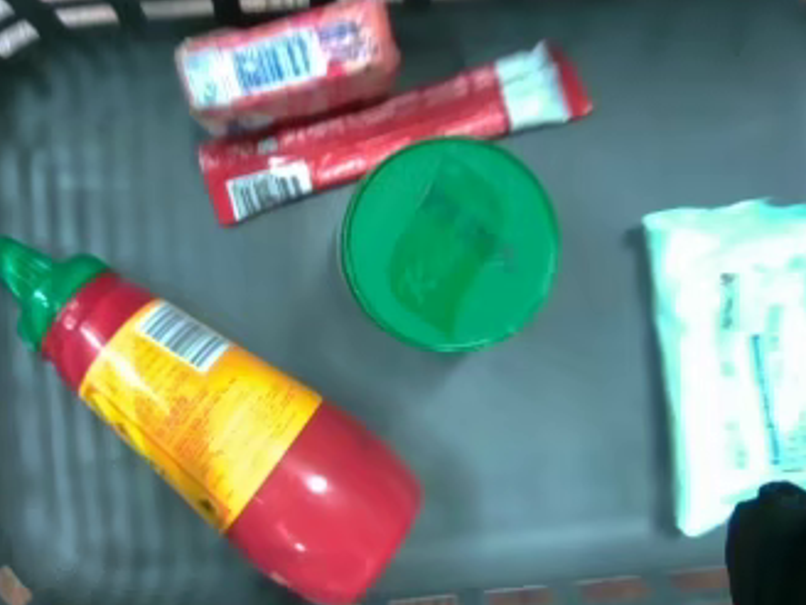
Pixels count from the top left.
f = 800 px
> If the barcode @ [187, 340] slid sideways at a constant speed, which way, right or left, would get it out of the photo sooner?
left
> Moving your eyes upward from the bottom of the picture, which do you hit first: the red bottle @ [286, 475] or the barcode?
the red bottle
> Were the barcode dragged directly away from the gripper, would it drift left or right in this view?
left
